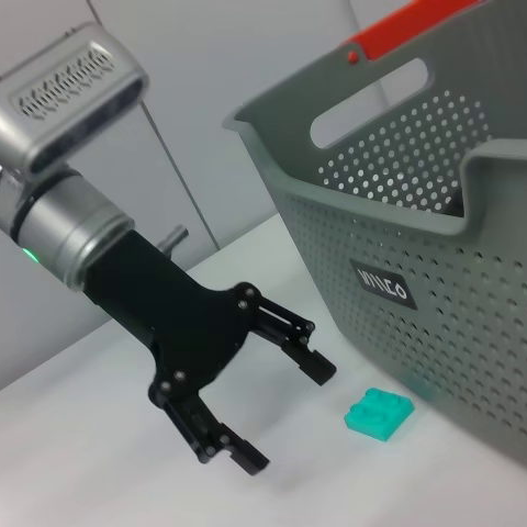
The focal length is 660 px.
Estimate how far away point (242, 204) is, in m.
0.802
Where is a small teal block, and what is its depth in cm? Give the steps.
Location: (380, 415)
Edges: (361, 432), (395, 394)
Apparent span = sqrt((395 - 361)^2 + (432 - 394)^2) = 51 px
True span: about 3.3 cm
Depth = focal length * true span / apparent span = 660 * 3.3 / 51 = 42.7 cm
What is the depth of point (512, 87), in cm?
52.5
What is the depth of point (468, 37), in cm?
50.9
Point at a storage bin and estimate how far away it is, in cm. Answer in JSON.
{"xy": [471, 275], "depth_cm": 27.4}
